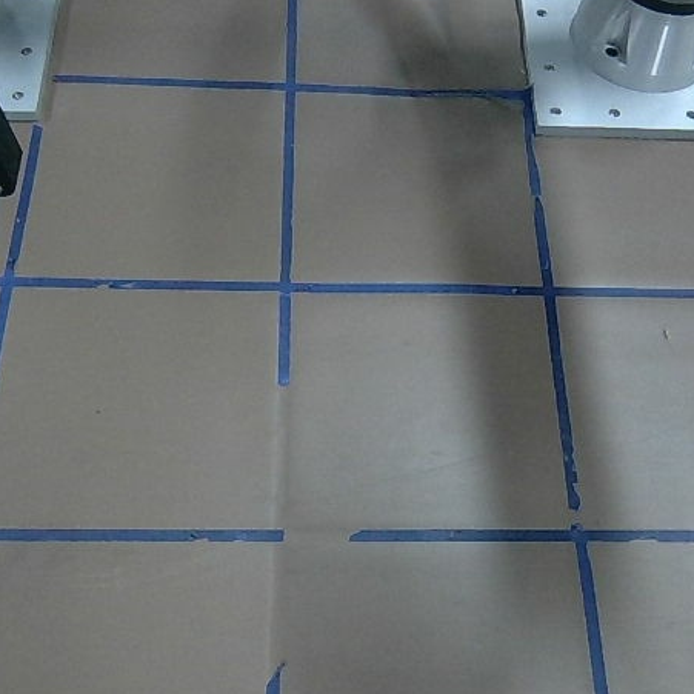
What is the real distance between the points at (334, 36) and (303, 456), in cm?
49.4
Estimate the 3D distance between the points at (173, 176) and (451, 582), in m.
0.476
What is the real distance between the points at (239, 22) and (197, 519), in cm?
56.5
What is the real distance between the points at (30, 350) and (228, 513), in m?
0.235
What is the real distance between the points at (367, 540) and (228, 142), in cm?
42.9
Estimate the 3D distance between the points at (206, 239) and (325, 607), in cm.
36.6
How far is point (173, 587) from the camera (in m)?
0.830
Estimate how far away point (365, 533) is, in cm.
86.0
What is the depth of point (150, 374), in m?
0.920
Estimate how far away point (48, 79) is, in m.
1.076
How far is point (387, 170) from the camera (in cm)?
104.4
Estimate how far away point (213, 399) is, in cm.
90.8
